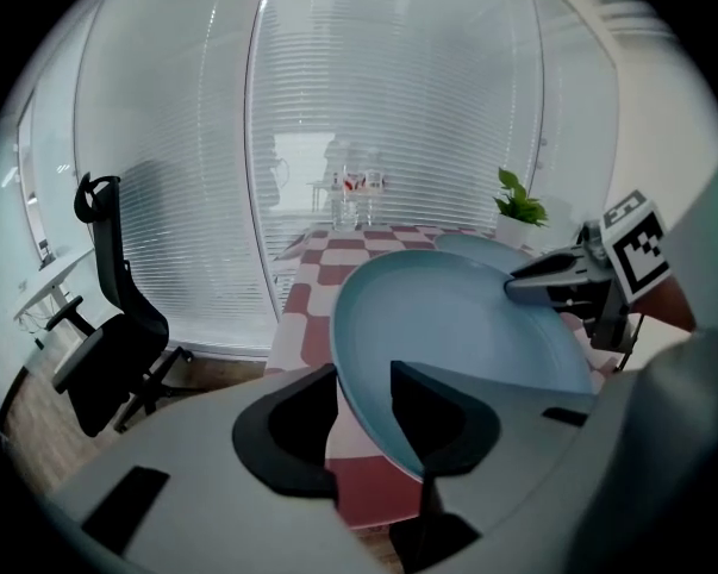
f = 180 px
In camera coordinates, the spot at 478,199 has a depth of 0.562 meters.
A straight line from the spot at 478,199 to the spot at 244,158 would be 0.804 meters long.
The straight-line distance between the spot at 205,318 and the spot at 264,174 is 0.751 meters.
